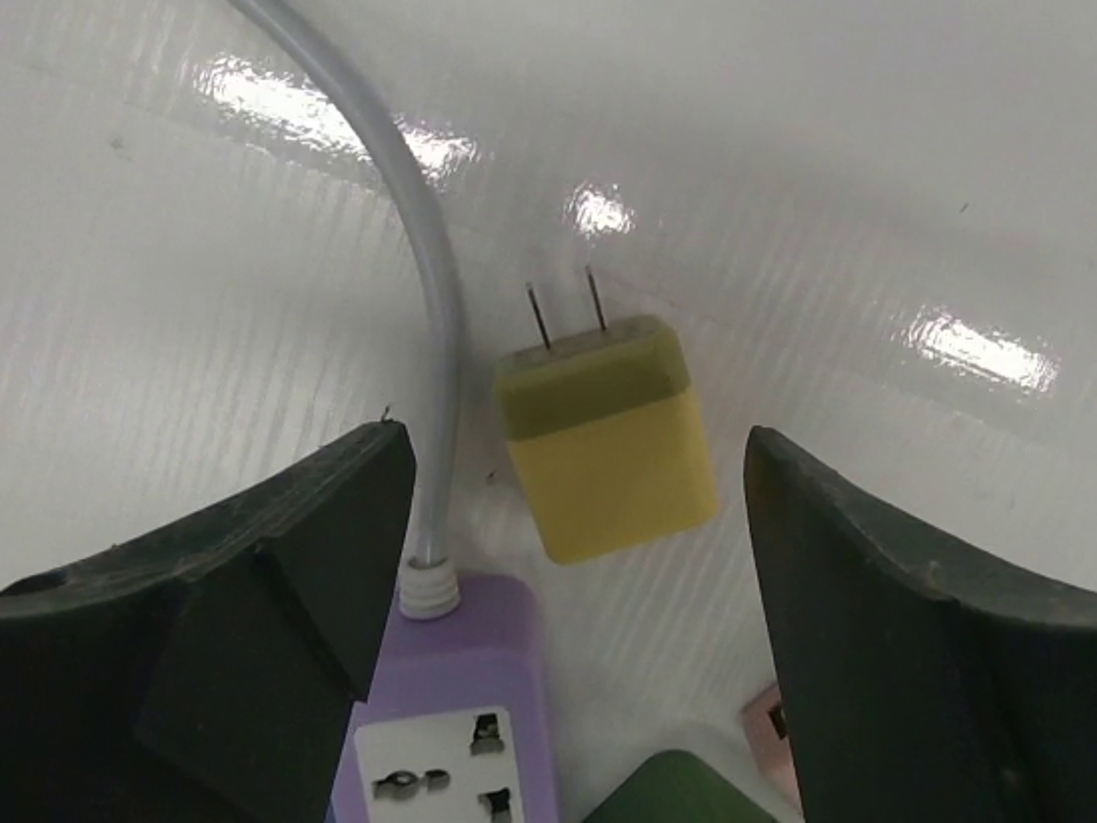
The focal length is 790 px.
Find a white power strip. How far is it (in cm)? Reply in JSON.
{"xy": [444, 768], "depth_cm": 17.1}
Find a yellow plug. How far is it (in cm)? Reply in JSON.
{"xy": [600, 408], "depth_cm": 16.2}
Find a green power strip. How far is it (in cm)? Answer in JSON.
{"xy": [676, 788], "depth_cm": 19.9}
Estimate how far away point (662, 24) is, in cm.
17.4
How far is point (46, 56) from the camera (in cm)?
16.3
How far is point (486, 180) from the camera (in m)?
0.177
